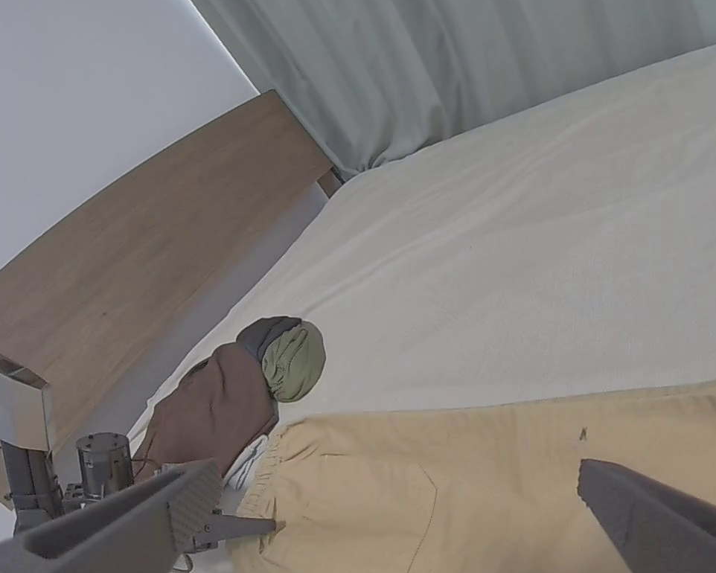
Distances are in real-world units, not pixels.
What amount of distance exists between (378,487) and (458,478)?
7.8 cm

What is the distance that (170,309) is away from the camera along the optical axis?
1.014m

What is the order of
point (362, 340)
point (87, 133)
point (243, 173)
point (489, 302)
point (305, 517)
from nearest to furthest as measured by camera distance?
1. point (305, 517)
2. point (489, 302)
3. point (362, 340)
4. point (87, 133)
5. point (243, 173)

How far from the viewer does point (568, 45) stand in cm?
86.1

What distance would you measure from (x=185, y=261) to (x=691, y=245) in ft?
3.725

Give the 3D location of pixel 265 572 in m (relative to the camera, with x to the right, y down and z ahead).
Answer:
(-0.087, 0.253, 0.295)

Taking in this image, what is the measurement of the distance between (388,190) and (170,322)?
71.5 cm

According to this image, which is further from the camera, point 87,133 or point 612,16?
point 87,133

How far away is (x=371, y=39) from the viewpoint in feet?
3.667

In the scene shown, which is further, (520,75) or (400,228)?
(520,75)

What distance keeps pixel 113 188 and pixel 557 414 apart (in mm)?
1150

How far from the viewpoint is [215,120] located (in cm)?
121.6

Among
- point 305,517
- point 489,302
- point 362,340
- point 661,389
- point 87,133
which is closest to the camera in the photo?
point 661,389

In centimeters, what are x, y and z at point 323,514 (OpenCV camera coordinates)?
(-3.6, 21.7, 33.9)

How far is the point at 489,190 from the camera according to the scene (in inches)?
27.99

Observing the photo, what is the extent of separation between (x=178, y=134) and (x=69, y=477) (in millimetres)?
1047

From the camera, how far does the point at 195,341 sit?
107.1 centimetres

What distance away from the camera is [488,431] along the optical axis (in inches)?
10.96

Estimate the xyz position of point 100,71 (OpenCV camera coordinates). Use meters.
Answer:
(-0.830, -0.664, 1.004)

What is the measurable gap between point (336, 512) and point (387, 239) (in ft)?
1.888

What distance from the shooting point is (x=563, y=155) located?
2.090 feet

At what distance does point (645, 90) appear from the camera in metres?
0.647

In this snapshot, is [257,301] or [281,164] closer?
[257,301]
